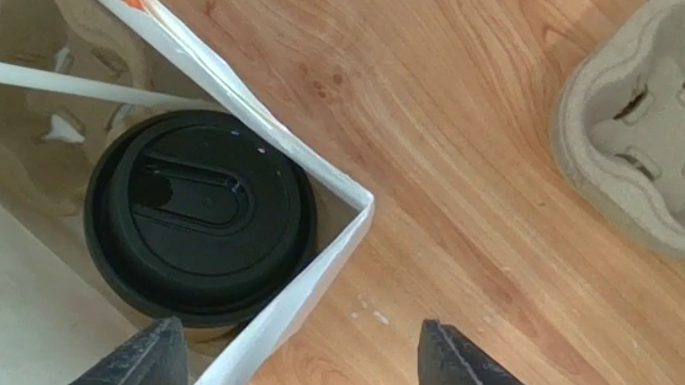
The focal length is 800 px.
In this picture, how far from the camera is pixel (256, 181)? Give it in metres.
Roughly 0.303 m
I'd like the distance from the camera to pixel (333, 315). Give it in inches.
Roughly 16.2 in
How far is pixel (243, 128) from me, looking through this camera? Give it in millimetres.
Roughly 305 mm
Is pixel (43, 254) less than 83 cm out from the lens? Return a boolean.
True
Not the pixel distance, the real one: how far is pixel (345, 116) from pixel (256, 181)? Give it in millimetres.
Roughly 128 mm
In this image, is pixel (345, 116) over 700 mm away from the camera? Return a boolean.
False
